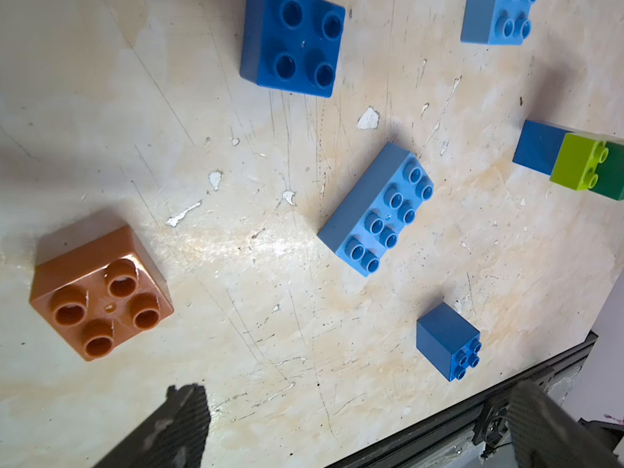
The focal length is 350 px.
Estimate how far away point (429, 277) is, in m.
0.269
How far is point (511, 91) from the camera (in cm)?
24.1
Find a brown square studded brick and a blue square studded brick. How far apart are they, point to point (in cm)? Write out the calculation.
Brown square studded brick: at (100, 293), depth ≈ 11.8 cm
Blue square studded brick: at (291, 39), depth ≈ 12.2 cm
Offset across the image ≈ 10.5 cm
Depth offset = 12.2 - 11.8 = 0.4 cm
Straight-line distance = sqrt(offset across the image^2 + depth offset^2) = sqrt(10.5^2 + 0.4^2) = 10.5 cm
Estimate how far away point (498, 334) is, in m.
0.397
